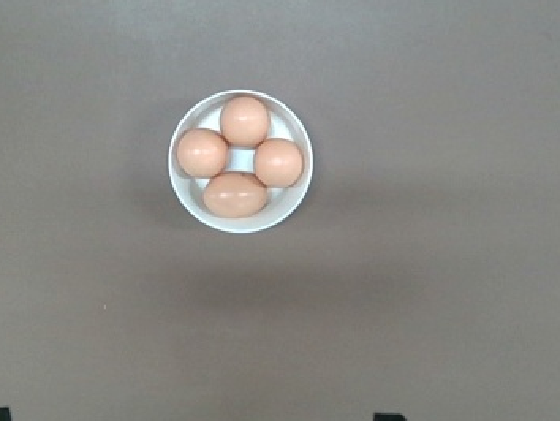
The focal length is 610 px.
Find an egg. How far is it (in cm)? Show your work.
Location: (236, 195)
Edge pixels: (203, 195), (266, 195)
Span in pixels = 266 - 203 = 63 px
Real span ~ 5.4 cm
Depth = focal length * real span / span in pixels = 610 * 5.4 / 63 = 52.3 cm
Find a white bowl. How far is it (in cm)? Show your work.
Location: (204, 116)
Edge pixels: (168, 161), (312, 161)
Span in pixels = 312 - 168 = 144 px
Real span ~ 12.0 cm
Depth = focal length * real span / span in pixels = 610 * 12.0 / 144 = 50.8 cm
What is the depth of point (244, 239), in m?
0.568
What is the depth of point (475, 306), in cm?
57.2
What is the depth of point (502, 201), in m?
0.551
